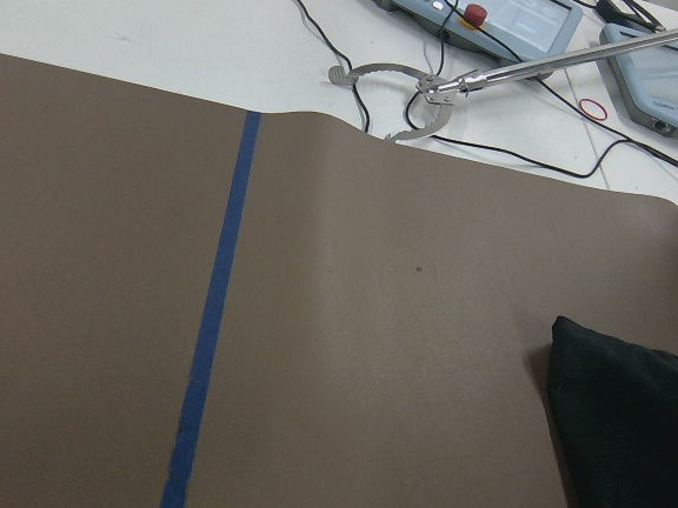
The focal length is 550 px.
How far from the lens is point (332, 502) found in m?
0.251

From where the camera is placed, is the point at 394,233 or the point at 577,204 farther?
the point at 577,204

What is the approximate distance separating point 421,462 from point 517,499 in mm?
52

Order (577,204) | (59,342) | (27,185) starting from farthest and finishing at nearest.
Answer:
(577,204), (27,185), (59,342)

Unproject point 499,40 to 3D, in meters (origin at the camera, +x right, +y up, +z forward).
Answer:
(0.207, 0.276, 0.712)

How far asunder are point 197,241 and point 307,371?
0.101 m

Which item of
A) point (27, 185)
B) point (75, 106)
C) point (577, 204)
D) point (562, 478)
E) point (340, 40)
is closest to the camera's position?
point (562, 478)

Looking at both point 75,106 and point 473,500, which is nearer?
point 473,500

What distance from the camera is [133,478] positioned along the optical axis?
9.32 inches

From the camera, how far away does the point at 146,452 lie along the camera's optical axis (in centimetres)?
24.5

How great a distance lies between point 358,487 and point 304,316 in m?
0.095

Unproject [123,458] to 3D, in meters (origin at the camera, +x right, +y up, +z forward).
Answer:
(-0.096, -0.091, 0.240)

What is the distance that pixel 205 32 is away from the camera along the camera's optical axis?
62.3cm

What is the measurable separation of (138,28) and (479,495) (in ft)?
1.861

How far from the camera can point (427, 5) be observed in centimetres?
72.0

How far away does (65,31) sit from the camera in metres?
0.567

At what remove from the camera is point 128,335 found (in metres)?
0.275

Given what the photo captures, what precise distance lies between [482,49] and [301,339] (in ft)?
1.869

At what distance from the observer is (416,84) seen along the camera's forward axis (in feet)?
2.183

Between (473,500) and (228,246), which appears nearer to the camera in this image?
(473,500)

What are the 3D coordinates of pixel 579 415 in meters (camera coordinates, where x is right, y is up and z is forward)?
(0.137, -0.092, 0.310)

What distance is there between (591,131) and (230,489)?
0.648m

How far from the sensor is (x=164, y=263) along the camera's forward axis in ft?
1.002
